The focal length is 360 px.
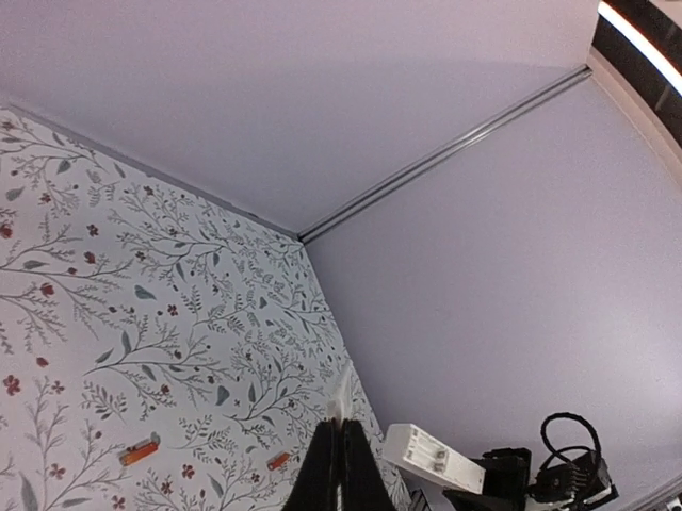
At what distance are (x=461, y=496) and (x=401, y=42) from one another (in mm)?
627

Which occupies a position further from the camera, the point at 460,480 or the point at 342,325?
the point at 342,325

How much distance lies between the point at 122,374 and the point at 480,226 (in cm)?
78.6

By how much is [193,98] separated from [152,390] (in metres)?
0.39

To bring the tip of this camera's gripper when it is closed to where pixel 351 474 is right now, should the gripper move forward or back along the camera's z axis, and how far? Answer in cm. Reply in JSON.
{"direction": "back", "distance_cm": 2.6}

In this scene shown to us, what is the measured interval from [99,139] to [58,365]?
33.4 centimetres

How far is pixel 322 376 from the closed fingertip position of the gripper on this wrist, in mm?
612

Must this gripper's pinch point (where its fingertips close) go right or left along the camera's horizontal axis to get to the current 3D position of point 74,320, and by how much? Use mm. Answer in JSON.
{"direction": "left", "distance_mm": 260}

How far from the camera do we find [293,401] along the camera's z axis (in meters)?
0.55

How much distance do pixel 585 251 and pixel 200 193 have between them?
2.735 feet

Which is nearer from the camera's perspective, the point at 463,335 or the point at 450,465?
the point at 450,465

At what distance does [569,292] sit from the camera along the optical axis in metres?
0.71

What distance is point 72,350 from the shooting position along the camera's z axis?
27.3 cm

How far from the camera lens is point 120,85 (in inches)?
15.18

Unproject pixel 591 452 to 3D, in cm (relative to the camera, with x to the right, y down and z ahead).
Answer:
(30.4, 24.3, 31.5)

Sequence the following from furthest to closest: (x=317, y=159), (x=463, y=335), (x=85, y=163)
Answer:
(x=463, y=335) > (x=317, y=159) > (x=85, y=163)

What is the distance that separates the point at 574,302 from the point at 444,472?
0.63 meters

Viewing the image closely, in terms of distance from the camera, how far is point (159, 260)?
1.468 feet

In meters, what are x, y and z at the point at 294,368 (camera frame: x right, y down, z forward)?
(-0.075, 0.206, 0.607)

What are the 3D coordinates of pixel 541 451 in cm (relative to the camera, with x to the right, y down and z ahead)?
(46.4, 45.9, 65.1)

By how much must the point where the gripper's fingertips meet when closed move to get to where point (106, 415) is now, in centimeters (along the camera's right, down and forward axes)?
(-21.7, 10.2, 17.6)

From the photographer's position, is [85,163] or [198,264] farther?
[198,264]

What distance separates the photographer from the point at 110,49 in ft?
1.10

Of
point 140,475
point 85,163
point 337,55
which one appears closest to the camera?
point 140,475

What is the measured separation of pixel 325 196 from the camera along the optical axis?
0.87m

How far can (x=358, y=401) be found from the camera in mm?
746

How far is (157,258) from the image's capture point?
44.6 cm
